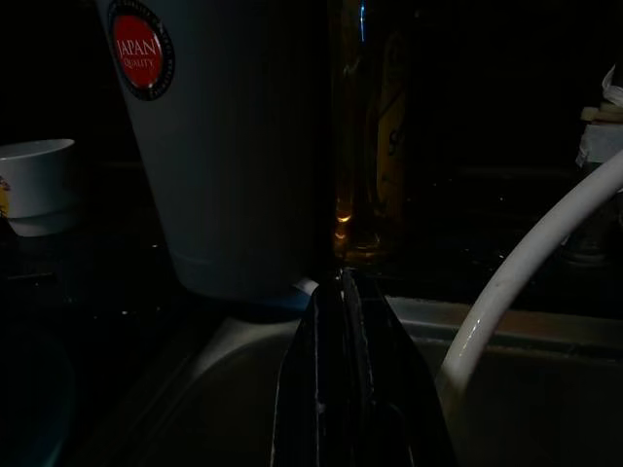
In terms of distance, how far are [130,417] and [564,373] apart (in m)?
0.264

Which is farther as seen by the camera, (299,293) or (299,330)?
(299,293)

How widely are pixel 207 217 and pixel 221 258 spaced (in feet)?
0.098

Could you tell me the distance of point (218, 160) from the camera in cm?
22.8

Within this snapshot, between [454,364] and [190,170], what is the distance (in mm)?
184

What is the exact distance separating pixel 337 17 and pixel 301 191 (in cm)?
11.1

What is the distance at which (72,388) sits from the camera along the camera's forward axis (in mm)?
212

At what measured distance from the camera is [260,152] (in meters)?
0.233

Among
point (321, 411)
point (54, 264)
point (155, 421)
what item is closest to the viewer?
point (321, 411)

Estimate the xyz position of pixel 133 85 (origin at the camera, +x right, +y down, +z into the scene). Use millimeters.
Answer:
(-97, -79, 214)

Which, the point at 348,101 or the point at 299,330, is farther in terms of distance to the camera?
the point at 348,101

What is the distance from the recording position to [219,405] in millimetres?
239

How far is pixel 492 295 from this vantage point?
102 millimetres

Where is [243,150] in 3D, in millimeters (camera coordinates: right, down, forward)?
(-39, -46, 229)

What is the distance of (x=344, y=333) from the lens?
0.261ft

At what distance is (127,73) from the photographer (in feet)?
0.700

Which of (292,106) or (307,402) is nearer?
(307,402)

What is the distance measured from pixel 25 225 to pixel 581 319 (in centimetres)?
47.9

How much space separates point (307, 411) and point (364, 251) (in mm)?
245

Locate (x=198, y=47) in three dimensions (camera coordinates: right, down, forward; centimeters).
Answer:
(-5.7, -9.2, 19.9)

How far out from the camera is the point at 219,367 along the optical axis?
0.862 feet

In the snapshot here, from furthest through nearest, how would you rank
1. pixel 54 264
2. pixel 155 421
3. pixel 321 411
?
pixel 54 264, pixel 155 421, pixel 321 411

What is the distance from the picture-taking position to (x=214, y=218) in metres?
0.246
